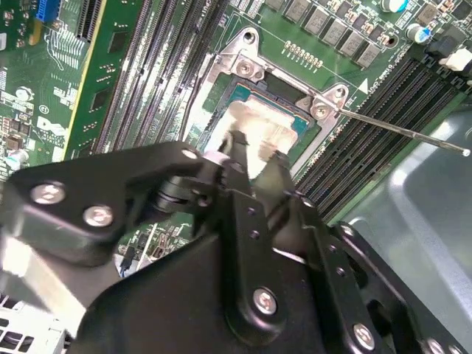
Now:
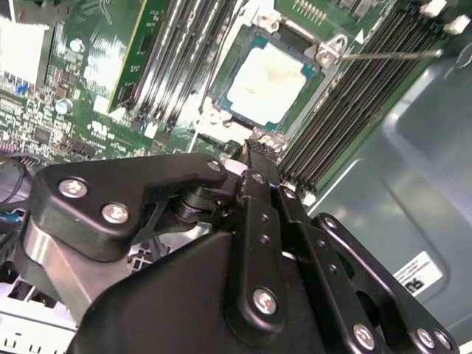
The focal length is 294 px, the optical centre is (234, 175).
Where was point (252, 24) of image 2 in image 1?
[232, 73]
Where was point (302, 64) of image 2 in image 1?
[292, 118]
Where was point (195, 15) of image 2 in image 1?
[162, 62]
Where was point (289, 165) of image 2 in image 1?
hidden
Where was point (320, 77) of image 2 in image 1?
[315, 129]
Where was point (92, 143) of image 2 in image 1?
hidden
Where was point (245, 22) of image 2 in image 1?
[224, 70]
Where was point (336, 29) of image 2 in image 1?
[335, 78]
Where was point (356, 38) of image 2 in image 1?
[359, 88]
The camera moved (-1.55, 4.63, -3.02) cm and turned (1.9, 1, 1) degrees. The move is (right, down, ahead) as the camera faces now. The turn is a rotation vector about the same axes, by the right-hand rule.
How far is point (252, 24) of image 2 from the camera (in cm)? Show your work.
Match in image 1: (232, 73)
Lens distortion: small
Without the rotation = (232, 73) rotated by (-1.9, -1, -1) degrees = (225, 84)
Shift in y = 84 - 24 = 60 px
Pixels from centre = 84 - 175 = -91 px
Depth = (focal length · move down - pixels from centre · move ahead) / shift = (294 · 4.63 - (-91) · (-3.02)) / 60 = (1361.22 - 274.82) / 60 = 1086.4 / 60 = 18.1 cm
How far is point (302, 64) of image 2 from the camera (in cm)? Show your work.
Match in image 1: (292, 118)
Lens distortion: small
Without the rotation = (292, 118) rotated by (-1.9, -1, -1) degrees = (285, 127)
Shift in y = 127 - 64 = 63 px
Pixels from centre = 127 - 175 = -48 px
Depth = (focal length · move down - pixels from centre · move ahead) / shift = (294 · 4.63 - (-48) · (-3.02)) / 63 = (1361.22 - 144.96) / 63 = 1216.26 / 63 = 19.3 cm
